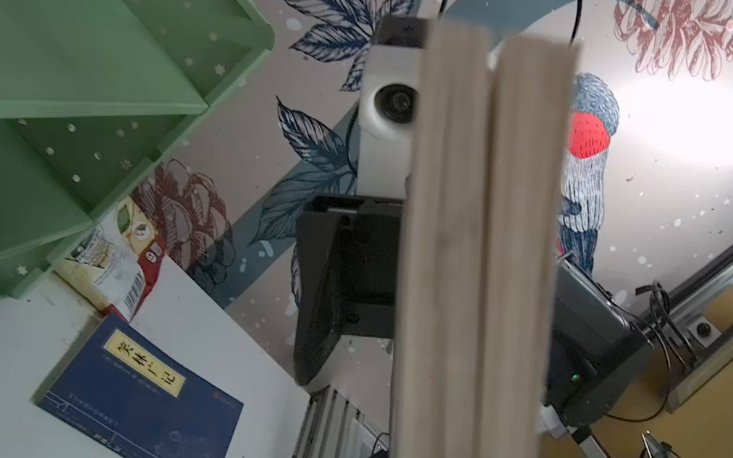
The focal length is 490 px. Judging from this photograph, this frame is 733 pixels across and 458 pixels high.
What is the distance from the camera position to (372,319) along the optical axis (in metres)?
0.27

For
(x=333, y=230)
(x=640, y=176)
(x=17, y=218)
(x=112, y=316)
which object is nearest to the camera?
(x=333, y=230)

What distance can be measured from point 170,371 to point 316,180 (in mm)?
330

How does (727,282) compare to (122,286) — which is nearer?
(122,286)

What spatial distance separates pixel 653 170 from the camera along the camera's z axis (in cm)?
73.1

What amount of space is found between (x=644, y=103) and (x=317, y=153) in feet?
1.65

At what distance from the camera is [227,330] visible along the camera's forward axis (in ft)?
2.52

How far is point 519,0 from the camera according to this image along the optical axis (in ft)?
2.25

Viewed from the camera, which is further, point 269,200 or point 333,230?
point 269,200

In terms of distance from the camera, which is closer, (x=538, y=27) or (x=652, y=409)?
(x=538, y=27)

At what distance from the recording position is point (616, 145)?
724 millimetres

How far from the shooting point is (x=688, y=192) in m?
0.74

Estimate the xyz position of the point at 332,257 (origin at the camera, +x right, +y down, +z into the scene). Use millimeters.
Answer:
(-14, 13, 232)

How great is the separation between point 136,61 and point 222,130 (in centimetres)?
39.0

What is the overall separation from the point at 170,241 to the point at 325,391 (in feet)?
1.14

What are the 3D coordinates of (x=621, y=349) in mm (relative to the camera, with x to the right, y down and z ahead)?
(258, 114, 455)

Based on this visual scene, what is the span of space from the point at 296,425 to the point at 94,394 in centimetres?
30.5

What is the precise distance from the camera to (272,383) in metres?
0.77

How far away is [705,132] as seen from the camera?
0.71 m

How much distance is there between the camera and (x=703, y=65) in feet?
2.23

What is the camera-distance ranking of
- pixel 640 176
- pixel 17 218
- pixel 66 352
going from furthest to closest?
pixel 640 176, pixel 66 352, pixel 17 218

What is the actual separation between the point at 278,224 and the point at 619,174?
21.69 inches

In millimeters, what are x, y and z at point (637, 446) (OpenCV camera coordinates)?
(500, 374, 816)
